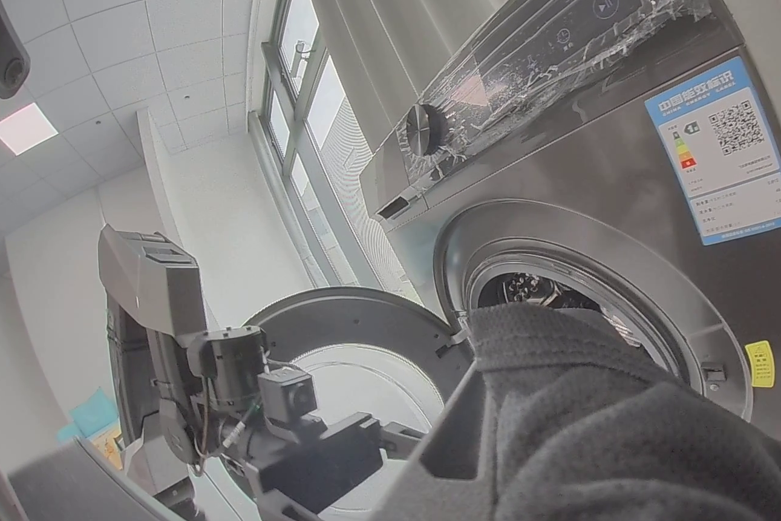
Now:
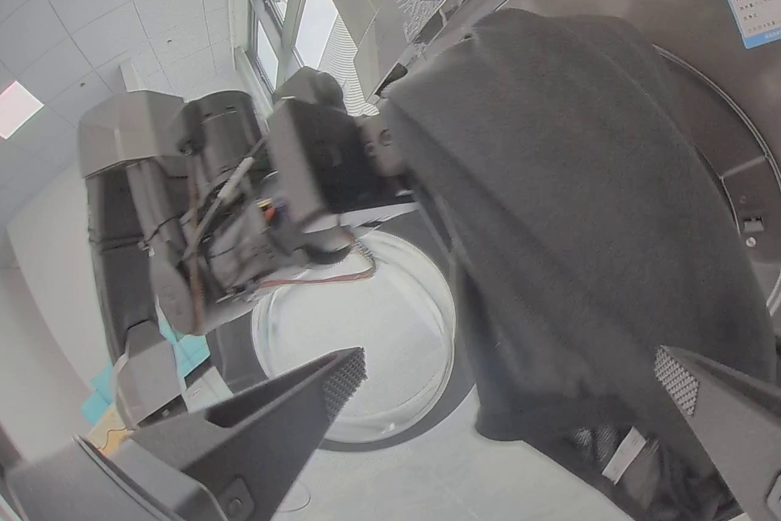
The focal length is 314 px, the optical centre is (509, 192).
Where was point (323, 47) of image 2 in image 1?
[331, 122]
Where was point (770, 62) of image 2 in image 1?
[727, 256]
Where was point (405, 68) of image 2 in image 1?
[407, 203]
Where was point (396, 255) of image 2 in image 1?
[387, 368]
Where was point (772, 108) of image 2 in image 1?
[728, 292]
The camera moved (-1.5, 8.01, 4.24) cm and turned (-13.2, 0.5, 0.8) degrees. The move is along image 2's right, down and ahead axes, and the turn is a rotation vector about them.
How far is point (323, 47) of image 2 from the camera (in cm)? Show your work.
Same point in image 1: (331, 122)
Lens distortion: too large to triangulate
Depth by eye ~ 194.5 cm
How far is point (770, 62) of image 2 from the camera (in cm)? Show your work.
Same point in image 1: (727, 256)
Lens distortion: too large to triangulate
Depth by eye ~ 15.4 cm
